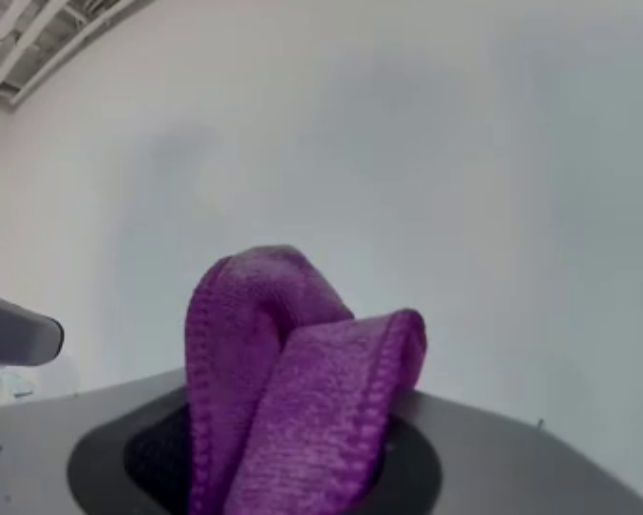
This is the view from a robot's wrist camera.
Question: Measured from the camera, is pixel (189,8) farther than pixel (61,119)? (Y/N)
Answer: N

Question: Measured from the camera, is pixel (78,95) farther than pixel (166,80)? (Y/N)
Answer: Y

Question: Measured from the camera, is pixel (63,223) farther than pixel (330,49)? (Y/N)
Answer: Y

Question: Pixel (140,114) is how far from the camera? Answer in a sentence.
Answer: Measured from the camera, pixel (140,114) is 92.9 cm away.

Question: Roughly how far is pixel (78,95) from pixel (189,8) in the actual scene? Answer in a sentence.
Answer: The actual distance between pixel (78,95) and pixel (189,8) is close to 86.9 cm.

